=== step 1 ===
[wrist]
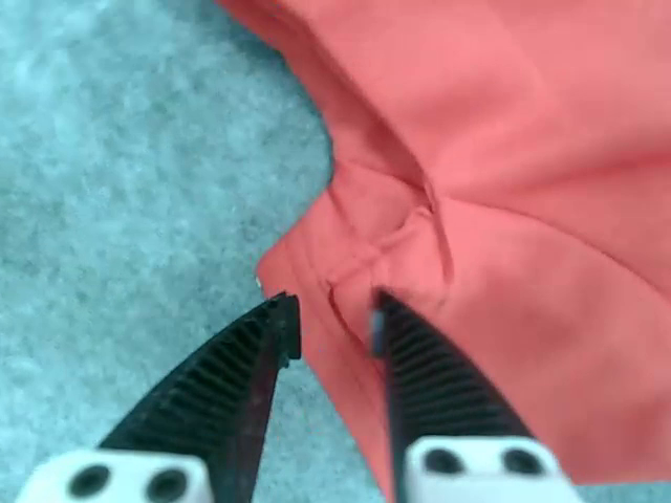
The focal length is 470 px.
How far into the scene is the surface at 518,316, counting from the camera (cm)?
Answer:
13.7 cm
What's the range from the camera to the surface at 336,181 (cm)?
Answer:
12.5 cm
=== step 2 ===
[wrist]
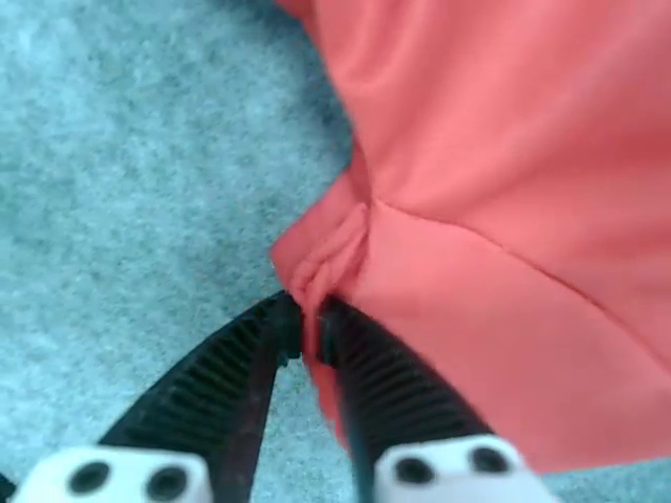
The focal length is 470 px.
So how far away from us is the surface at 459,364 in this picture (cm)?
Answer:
14.8 cm
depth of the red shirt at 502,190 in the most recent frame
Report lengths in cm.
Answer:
12.1 cm
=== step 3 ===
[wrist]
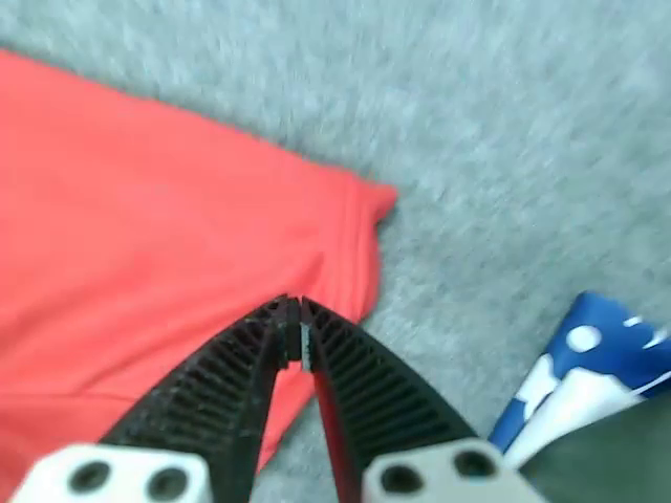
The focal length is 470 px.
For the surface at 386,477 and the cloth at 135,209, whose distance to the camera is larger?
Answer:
The cloth at 135,209
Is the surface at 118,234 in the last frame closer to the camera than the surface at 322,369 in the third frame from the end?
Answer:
Nope
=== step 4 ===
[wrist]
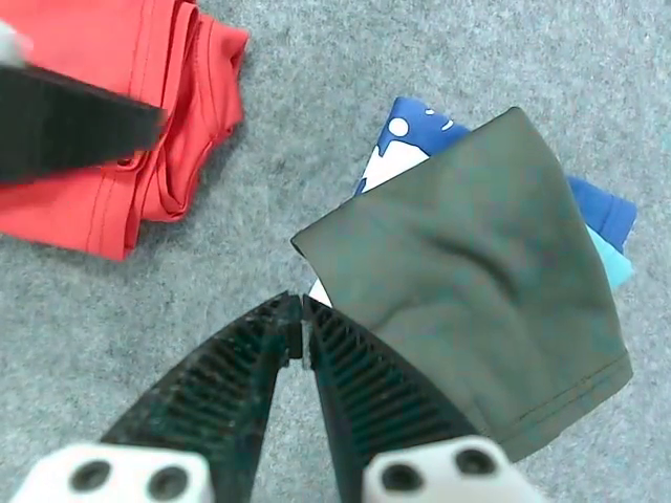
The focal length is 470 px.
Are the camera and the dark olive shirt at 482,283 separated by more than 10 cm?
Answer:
Yep
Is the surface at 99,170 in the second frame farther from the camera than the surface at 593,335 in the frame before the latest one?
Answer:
Nope
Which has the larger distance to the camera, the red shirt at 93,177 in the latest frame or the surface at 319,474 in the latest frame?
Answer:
The surface at 319,474 in the latest frame
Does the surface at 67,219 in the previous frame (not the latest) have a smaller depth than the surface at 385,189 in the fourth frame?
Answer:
Yep
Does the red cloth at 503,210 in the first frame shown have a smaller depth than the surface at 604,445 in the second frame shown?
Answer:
Yep
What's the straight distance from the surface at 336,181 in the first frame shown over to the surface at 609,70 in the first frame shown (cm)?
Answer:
7.0 cm
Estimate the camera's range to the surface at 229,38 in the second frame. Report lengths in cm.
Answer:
11.1 cm
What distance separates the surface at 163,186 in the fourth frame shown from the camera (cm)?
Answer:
24.5 cm
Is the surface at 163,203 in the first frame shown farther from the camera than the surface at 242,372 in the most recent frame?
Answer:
Yep
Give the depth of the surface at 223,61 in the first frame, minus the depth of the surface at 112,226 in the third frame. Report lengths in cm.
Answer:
-7.5 cm
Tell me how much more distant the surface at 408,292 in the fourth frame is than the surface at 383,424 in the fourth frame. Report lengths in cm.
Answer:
15.8 cm
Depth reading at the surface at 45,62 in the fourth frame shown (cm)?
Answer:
25.0 cm
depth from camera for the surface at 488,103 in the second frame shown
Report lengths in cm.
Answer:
11.0 cm
